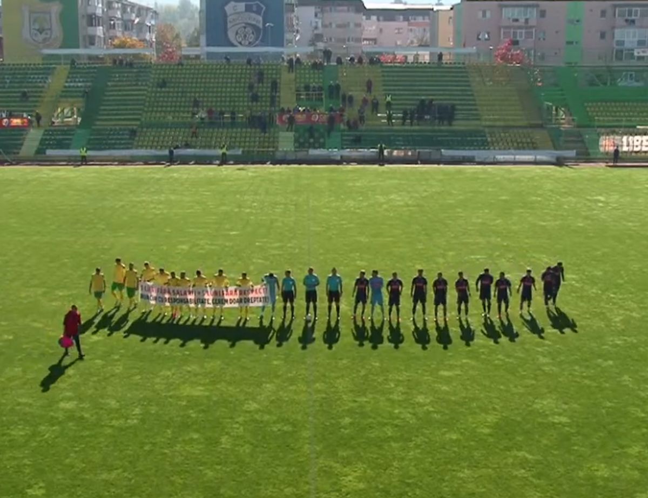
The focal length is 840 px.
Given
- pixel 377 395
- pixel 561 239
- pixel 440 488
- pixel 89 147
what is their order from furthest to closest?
pixel 89 147
pixel 561 239
pixel 377 395
pixel 440 488

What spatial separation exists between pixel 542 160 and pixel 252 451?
4277 centimetres

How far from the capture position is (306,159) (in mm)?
53375

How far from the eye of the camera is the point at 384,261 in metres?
26.3

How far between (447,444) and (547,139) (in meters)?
46.4

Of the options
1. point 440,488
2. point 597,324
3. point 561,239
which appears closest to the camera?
point 440,488

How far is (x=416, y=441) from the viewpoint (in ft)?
46.7

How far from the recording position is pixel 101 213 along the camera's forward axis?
113 ft

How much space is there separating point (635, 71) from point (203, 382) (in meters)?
59.8

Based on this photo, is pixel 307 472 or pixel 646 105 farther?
pixel 646 105

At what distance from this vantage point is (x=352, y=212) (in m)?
34.7

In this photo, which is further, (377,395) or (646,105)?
(646,105)

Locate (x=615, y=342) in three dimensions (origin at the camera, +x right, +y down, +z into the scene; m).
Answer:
(6.65, 2.14, 19.11)

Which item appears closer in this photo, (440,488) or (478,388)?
(440,488)

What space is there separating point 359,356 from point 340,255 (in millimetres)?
8993

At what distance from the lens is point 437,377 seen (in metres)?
17.0

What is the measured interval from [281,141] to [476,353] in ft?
132

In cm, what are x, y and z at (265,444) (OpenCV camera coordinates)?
(-98, 329, 1409)

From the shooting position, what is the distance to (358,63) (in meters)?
66.9

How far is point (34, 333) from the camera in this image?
64.6 feet

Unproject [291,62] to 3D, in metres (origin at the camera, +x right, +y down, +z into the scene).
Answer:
(-2.54, -14.53, 65.31)

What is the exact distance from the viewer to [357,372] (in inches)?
682

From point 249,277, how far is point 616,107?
152 ft
